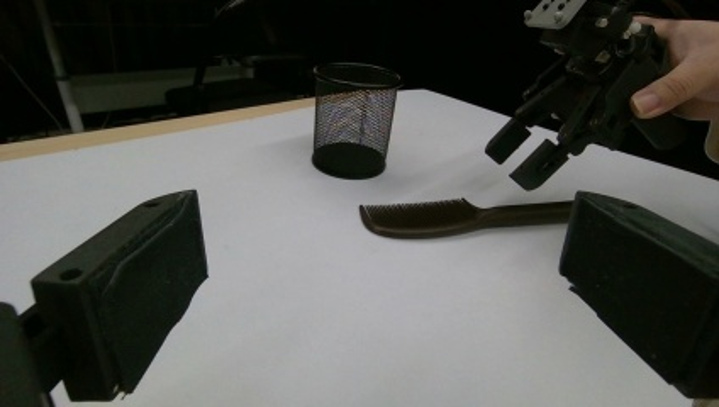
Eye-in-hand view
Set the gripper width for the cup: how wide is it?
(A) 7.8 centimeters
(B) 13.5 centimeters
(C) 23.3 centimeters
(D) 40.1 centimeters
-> (A)
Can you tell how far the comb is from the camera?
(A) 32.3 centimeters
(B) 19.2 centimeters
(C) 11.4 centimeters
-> (A)
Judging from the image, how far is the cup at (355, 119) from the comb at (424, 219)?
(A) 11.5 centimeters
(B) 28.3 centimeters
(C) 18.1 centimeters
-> (A)
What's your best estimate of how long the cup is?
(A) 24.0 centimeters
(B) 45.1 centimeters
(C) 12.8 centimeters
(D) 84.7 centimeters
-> (C)
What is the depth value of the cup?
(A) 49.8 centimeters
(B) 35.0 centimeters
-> (B)
